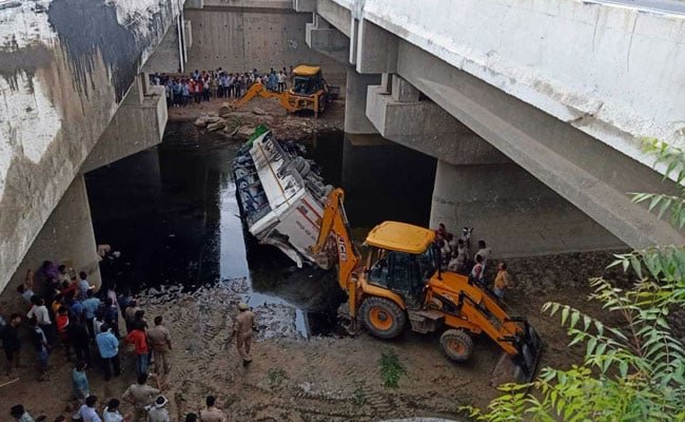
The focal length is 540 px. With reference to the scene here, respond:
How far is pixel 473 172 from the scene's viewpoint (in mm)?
12203

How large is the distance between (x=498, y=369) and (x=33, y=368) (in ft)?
24.5

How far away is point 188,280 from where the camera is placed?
11.7 meters

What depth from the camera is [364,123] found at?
2245 cm

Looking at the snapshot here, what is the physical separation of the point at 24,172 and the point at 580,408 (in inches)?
151

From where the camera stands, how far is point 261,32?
92.1 ft

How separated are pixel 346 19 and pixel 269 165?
4775 millimetres

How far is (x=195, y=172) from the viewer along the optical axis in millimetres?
17875

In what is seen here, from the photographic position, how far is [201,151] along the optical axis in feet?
65.2

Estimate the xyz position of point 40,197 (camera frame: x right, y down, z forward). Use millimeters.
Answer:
(-2255, -98, 3996)

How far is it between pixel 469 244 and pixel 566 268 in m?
2.30

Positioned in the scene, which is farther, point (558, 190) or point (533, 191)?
point (533, 191)

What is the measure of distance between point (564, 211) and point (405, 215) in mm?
4515

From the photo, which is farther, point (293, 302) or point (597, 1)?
point (293, 302)

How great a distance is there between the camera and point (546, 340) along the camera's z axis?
31.8 ft

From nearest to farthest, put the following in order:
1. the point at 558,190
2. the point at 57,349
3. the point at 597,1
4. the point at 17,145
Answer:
the point at 17,145, the point at 597,1, the point at 558,190, the point at 57,349

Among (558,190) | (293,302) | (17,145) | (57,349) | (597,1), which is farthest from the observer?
(293,302)

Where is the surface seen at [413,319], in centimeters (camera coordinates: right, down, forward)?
(121, 184, 912)

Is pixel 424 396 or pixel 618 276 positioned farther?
pixel 618 276

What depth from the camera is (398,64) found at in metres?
10.8

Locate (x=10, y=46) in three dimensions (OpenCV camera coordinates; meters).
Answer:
(-2.34, -1.15, 3.76)

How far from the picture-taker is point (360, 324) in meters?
9.87

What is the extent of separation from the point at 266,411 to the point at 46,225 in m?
5.46
